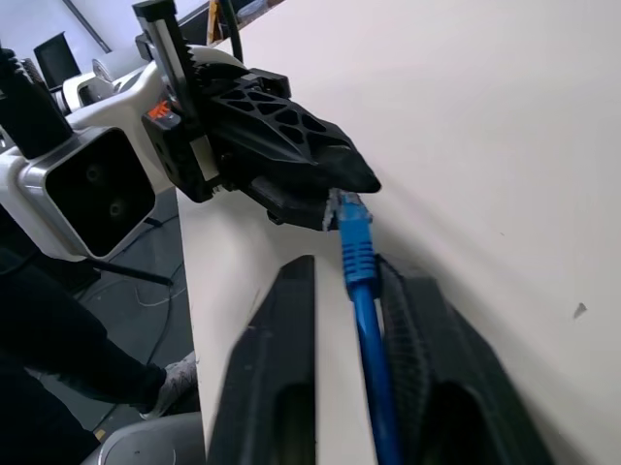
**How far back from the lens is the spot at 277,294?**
7.7 cm.

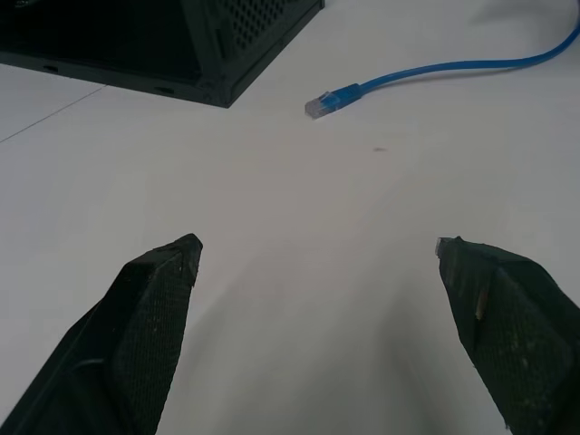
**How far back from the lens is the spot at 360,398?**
12.0 cm.

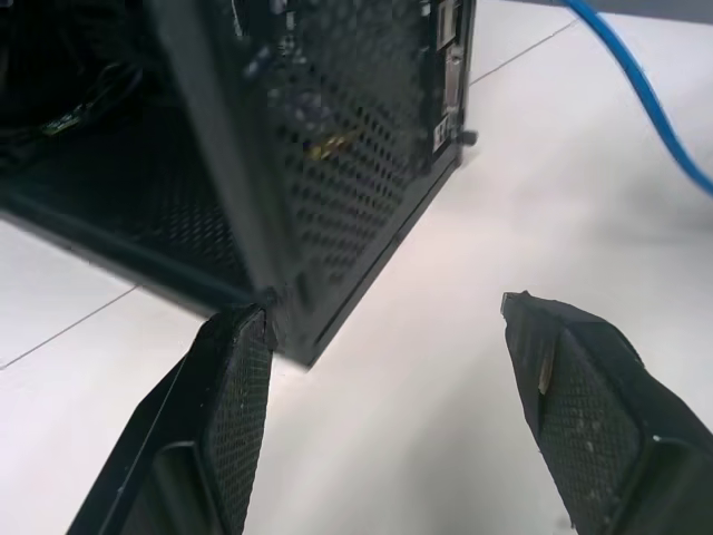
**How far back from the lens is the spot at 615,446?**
6.2 cm.

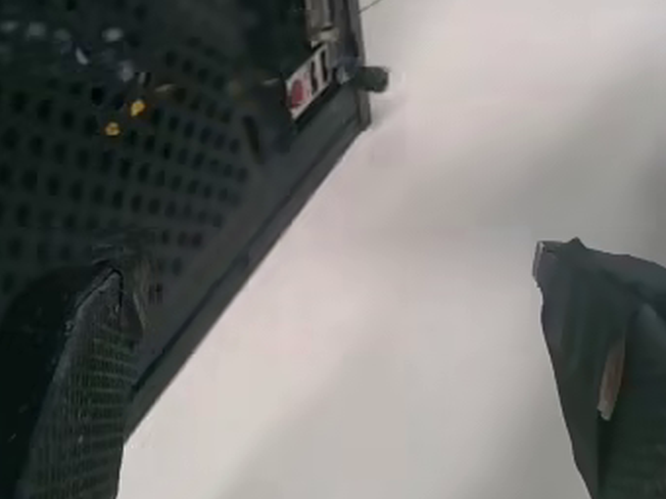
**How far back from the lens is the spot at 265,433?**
20.4 cm.

